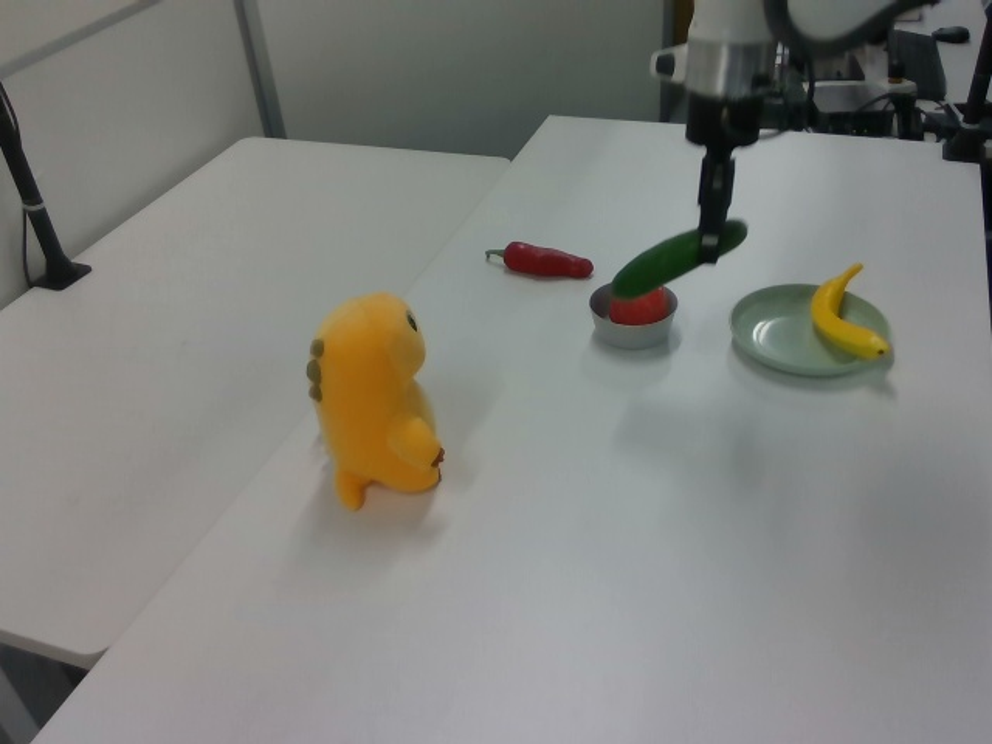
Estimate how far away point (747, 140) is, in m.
0.954
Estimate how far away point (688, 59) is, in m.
0.938
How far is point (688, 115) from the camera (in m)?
0.968
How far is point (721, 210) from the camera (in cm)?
96.0
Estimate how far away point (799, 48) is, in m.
0.818
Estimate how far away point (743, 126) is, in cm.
94.3
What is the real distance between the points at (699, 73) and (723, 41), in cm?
3.8
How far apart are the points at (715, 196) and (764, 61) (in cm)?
13.5
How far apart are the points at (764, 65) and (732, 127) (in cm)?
6.4
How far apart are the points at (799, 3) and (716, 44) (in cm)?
12.6
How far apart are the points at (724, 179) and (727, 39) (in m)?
0.137
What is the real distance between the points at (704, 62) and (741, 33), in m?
0.043
